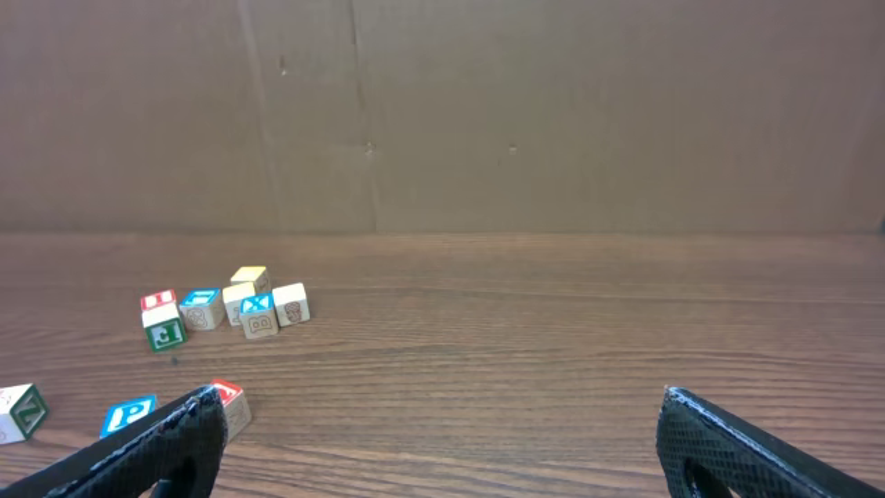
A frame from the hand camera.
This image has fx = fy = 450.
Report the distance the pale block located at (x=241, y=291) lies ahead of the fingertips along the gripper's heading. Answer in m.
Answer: Approx. 0.324 m
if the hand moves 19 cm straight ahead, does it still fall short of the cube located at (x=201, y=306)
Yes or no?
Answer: Yes
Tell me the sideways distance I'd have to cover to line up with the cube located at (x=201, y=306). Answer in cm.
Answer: 23.5 cm to the left
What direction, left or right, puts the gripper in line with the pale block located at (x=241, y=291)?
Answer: Left
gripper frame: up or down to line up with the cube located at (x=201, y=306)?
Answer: Down
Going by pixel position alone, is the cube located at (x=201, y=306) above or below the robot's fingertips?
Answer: Above
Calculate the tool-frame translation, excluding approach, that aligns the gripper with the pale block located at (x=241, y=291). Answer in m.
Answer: 0.204 m to the left / 0.160 m down
